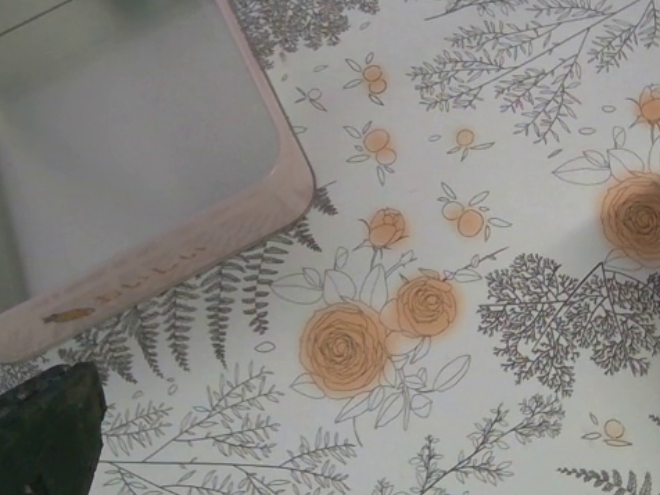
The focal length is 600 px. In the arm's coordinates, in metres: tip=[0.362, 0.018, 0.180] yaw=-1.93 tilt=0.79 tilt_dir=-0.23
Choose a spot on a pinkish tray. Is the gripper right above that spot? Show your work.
Pinkish tray: at (97, 139)
Spot straight below the gripper: (432, 395)
Gap right in the image: about -0.176 m
Gap up in the image: about 0.130 m
Image right, in the arm's axes = (cos(yaw), sin(yaw)) = (cos(-1.93), sin(-1.93)) = (-0.352, -0.936)
Image up, in the arm's axes = (-sin(yaw), cos(yaw)) = (0.936, -0.352)
Move = gap right * image right + gap up * image up = -0.176 * (-0.352, -0.936) + 0.130 * (0.936, -0.352) = (0.184, 0.119) m
Target = tip + move = (0.362, 0.018) + (0.184, 0.119) = (0.546, 0.137) m
Distance to move = sqrt(0.184^2 + 0.119^2) = 0.219 m
Lined up (within 0.02 m)? 0.219 >= 0.02, so no
